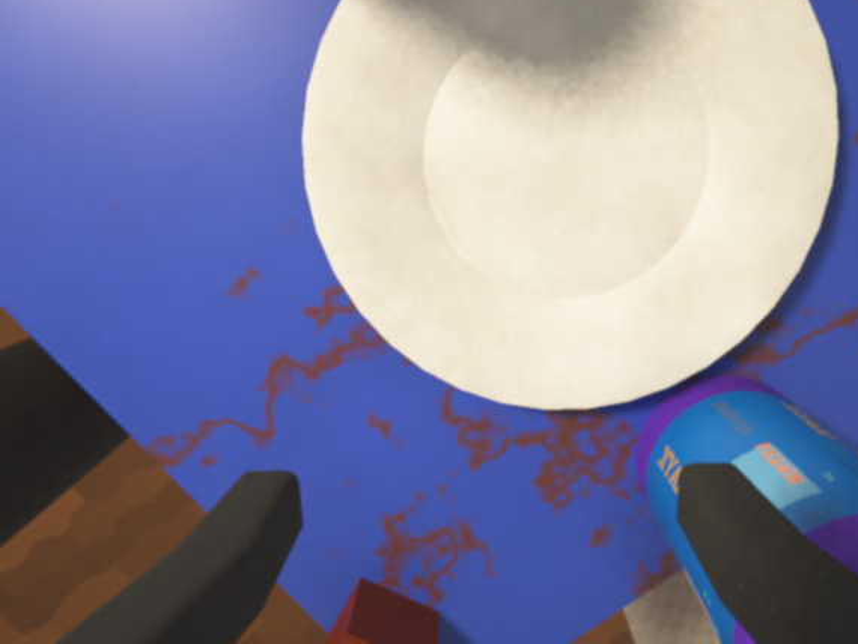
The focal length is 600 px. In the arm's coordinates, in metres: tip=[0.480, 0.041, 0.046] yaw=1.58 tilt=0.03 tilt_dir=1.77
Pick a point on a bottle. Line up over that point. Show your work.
Bottle: pixel (806, 494)
Where the gripper would land: (476, 311)
Error right in the picture ≈ 0.083 m
Error up in the picture ≈ -0.033 m
Picture right, in the arm's axes = (cos(yaw), sin(yaw)) = (cos(1.58), sin(1.58)) = (-0.009, 1.000)
Picture up, in the arm's axes = (-sin(yaw), cos(yaw)) = (-1.000, -0.009)
Move = error right × picture right + error up × picture up = 0.083 × (-0.009, 1.000) + (-0.033) × (-1.000, -0.009) = (0.032, 0.083) m
Goal = tip + move = (0.480, 0.041) + (0.032, 0.083) = (0.512, 0.124) m
Distance to move = √(0.032² + 0.083²) = 0.089 m
Already lined up (within 0.02 m)? 0.089 ≥ 0.02, so no
